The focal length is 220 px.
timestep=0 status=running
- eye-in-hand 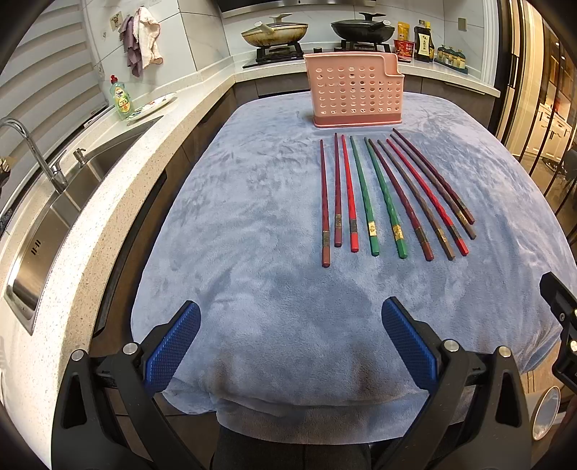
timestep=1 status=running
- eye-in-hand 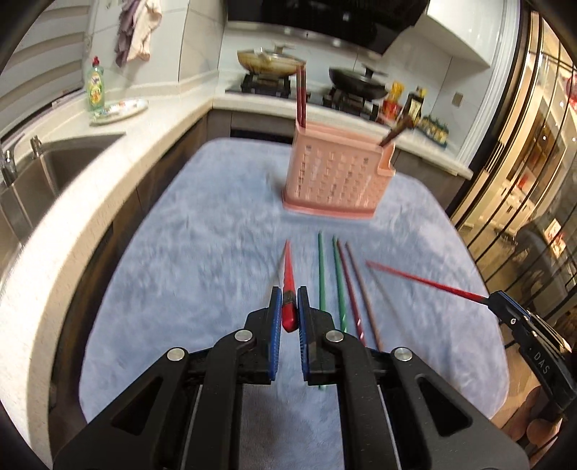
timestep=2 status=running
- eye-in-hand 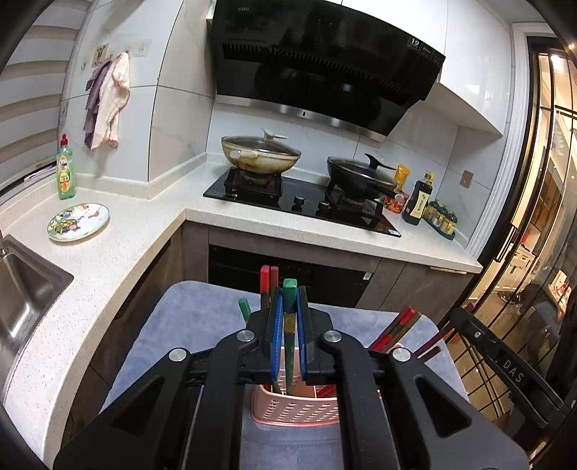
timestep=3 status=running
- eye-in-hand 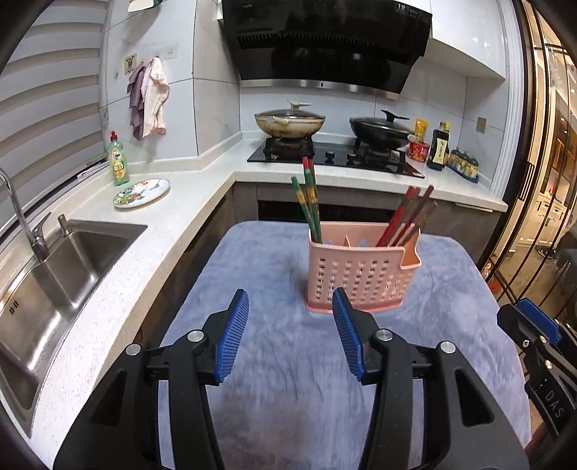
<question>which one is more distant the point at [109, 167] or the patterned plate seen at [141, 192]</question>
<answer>point at [109, 167]</answer>
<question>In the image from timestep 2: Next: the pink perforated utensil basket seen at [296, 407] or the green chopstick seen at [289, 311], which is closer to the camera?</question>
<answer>green chopstick</answer>
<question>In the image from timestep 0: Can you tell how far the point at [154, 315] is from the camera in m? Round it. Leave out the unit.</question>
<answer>0.20</answer>
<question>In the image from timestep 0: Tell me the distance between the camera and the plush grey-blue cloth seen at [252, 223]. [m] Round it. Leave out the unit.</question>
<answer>0.26</answer>
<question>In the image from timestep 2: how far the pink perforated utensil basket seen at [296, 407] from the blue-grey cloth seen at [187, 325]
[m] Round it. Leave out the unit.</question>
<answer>0.26</answer>
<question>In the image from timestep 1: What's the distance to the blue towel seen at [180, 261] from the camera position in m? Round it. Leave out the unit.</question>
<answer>0.27</answer>
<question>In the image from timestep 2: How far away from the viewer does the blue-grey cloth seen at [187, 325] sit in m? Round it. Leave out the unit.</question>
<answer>0.36</answer>
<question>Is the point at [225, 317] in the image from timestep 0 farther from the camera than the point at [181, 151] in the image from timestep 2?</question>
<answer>No</answer>
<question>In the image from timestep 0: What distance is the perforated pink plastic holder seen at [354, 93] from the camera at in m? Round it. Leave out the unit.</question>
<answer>0.33</answer>
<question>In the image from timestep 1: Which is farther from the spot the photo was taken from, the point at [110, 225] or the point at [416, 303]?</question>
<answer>point at [416, 303]</answer>
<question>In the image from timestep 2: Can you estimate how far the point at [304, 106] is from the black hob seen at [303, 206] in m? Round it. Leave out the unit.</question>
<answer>0.51</answer>
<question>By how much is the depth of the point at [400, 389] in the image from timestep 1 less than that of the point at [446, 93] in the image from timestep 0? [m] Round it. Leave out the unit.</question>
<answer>0.62</answer>
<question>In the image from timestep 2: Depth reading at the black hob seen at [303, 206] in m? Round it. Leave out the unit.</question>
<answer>0.82</answer>
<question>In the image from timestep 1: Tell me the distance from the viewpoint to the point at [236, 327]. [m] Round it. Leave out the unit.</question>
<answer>0.23</answer>
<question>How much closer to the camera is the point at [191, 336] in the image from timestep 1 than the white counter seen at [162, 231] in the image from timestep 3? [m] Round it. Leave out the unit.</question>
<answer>0.23</answer>
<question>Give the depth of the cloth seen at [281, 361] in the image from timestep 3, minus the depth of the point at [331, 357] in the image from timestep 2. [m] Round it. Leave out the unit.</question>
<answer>0.22</answer>
